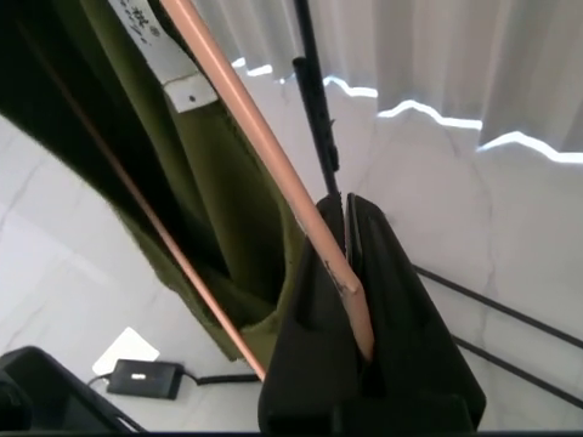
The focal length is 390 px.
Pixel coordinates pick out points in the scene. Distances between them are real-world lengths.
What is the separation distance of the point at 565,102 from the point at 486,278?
1.920 feet

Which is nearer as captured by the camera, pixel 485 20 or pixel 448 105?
pixel 485 20

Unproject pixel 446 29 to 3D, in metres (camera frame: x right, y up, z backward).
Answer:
(0.486, 0.593, -1.202)

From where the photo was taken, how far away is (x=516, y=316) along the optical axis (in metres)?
1.042

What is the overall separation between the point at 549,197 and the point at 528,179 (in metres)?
0.089

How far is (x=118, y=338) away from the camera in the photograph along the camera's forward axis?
4.210 feet

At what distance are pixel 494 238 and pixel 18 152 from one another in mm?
2104

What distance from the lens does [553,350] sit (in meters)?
0.981

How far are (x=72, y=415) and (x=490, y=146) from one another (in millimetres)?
1410

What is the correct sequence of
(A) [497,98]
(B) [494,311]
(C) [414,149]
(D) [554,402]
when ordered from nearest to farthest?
(D) [554,402] < (B) [494,311] < (A) [497,98] < (C) [414,149]

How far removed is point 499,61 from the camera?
1130 millimetres

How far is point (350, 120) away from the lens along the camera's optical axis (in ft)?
5.221

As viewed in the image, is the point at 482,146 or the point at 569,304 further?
the point at 482,146

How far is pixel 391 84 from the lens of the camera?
147.2 cm

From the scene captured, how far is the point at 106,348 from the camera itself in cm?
127.6

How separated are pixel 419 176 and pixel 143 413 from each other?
1.148 m

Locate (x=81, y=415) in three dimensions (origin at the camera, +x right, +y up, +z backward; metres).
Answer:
(-0.211, -0.199, -0.403)

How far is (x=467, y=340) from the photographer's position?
1.048 metres

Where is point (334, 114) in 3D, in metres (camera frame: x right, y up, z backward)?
(0.179, 0.430, -1.623)

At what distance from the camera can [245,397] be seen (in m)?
1.092

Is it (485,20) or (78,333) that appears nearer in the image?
(485,20)

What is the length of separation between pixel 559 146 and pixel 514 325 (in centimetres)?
64.1

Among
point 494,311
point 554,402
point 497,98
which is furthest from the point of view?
point 497,98
